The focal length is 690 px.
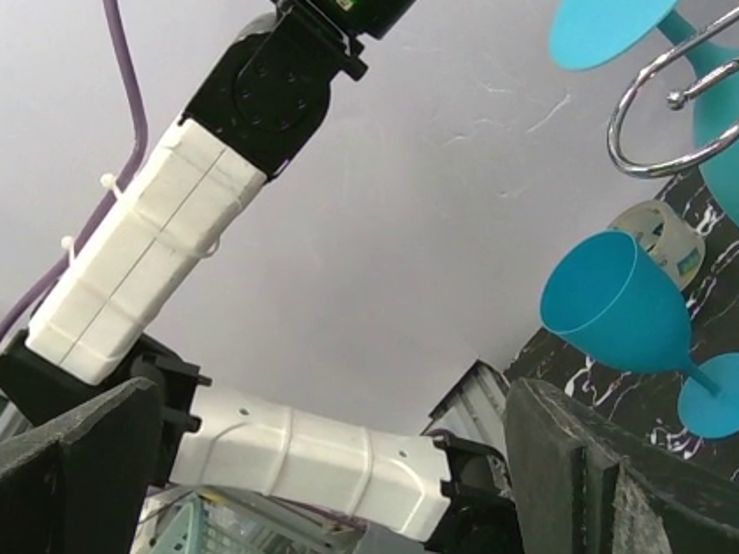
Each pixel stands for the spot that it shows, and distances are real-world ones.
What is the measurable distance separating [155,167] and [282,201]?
14.57 inches

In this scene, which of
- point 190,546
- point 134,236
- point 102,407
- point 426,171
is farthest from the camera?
point 190,546

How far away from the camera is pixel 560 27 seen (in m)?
0.288

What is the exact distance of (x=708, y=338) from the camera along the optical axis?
57.6 cm

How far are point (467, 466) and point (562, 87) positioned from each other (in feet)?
1.390

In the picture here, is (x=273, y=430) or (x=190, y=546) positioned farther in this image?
(x=190, y=546)

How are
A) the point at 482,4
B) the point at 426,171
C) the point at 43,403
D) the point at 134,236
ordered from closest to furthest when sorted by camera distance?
the point at 134,236 → the point at 43,403 → the point at 482,4 → the point at 426,171

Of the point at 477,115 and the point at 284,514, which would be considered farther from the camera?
the point at 284,514

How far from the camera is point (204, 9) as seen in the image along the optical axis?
660 mm

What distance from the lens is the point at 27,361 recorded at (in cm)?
40.5

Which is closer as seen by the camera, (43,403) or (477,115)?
(43,403)

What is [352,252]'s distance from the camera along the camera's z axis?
76.6cm

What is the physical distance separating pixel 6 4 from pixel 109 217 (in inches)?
14.96

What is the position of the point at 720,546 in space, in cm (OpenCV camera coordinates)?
(3.2, 2.4, 6.0)

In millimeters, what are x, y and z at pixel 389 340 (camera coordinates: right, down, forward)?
(24, 75, 811)

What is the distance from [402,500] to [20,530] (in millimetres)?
427

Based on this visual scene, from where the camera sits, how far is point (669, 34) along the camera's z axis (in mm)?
263

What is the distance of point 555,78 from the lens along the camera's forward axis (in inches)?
28.58

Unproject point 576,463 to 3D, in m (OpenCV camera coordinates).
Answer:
(0.030, 0.027, 0.100)

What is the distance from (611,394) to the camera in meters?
0.630

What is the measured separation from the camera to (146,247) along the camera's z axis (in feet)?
1.270

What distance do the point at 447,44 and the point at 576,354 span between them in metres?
0.339

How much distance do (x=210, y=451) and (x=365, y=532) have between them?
0.450 m
